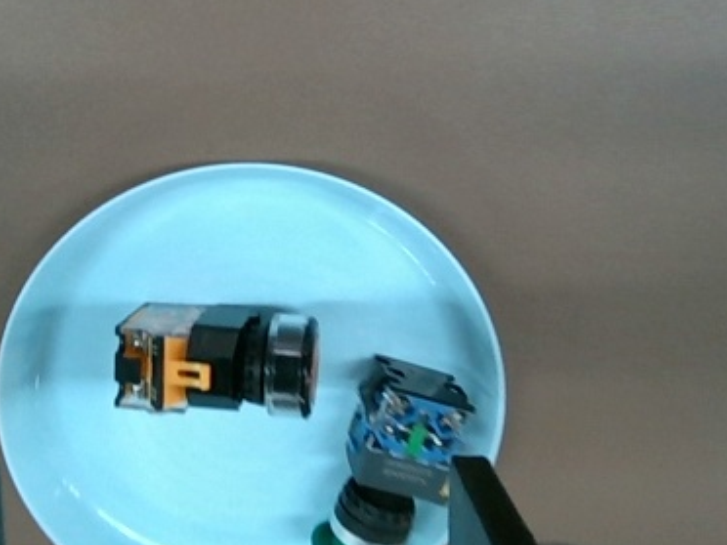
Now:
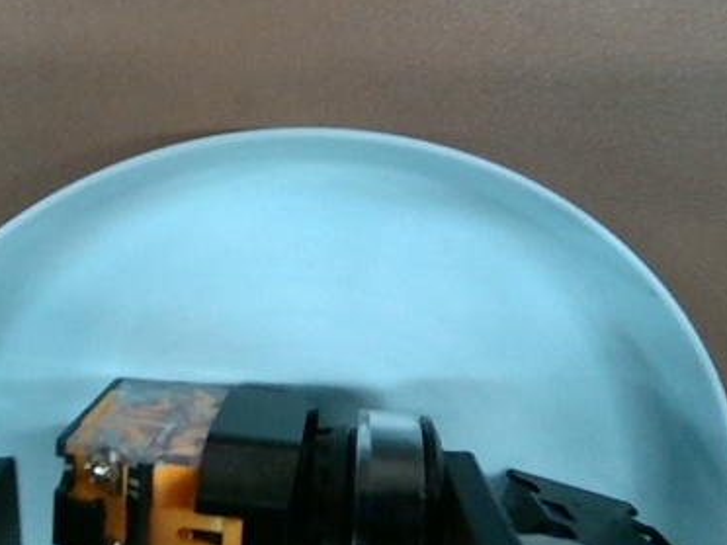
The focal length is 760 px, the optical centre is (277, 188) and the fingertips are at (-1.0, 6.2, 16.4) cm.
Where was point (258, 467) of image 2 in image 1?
[218, 339]
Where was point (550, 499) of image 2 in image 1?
[394, 368]
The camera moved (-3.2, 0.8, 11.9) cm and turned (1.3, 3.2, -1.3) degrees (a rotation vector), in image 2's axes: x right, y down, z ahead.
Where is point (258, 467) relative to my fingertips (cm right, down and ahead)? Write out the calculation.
Same point in image 1: (218, 339)
Lens distortion: small
Without the rotation = (218, 339) rotated by (-1.3, -3.2, 1.3) degrees = (171, 356)
Shift in y = 356 - 467 = -111 px
Pixels from centre = 356 - 188 = 168 px
Depth = (focal length * move down - pixels from centre * move ahead) / shift = (760 * 0.8 - 168 * 11.9) / (-111) = (608 - 1999.2) / (-111) = -1391.2 / (-111) = 12.5 cm
Right of the camera = (x - centre x) * depth / focal length = (258 - 277) * 12.5 / 760 = -0.3 cm
Down from the camera = (y - centre y) * depth / focal length = (467 - 188) * 12.5 / 760 = 4.6 cm
Offset = (right, down, depth) - fingertips = (-0.3, 4.6, 12.5) - (-1.0, 6.2, 16.4) = (0.7, -1.6, -3.9) cm
Would closing now pinch that exact spot? no
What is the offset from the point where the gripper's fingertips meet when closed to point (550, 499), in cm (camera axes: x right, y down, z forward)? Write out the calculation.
Same point in image 1: (394, 368)
Lens distortion: small
Without the rotation = (394, 368) rotated by (-1.3, -3.2, 1.3) degrees = (347, 387)
Shift in x = 347 - 550 = -203 px
Pixels from centre = 347 - 277 = 70 px
Depth = (focal length * move right - pixels from centre * move ahead) / shift = (760 * (-3.2) - 70 * 11.9) / (-203) = (-2432 - 833) / (-203) = -3265 / (-203) = 16.1 cm
Right of the camera = (x - centre x) * depth / focal length = (550 - 277) * 16.1 / 760 = 5.8 cm
Down from the camera = (y - centre y) * depth / focal length = (499 - 188) * 16.1 / 760 = 6.6 cm
Offset = (right, down, depth) - fingertips = (5.8, 6.6, 16.1) - (-1.0, 6.2, 16.4) = (6.8, 0.4, -0.3) cm
Would closing now pinch that exact spot? no
